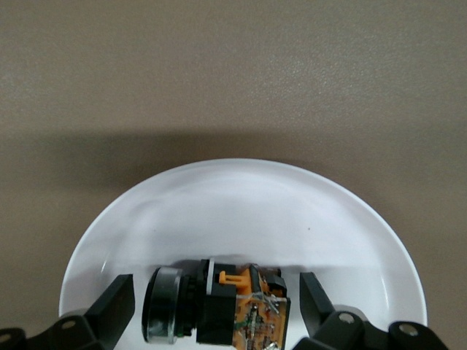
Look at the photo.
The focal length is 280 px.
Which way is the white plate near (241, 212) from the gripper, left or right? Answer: Right.
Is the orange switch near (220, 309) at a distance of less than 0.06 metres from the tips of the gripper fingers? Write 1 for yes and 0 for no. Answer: 1
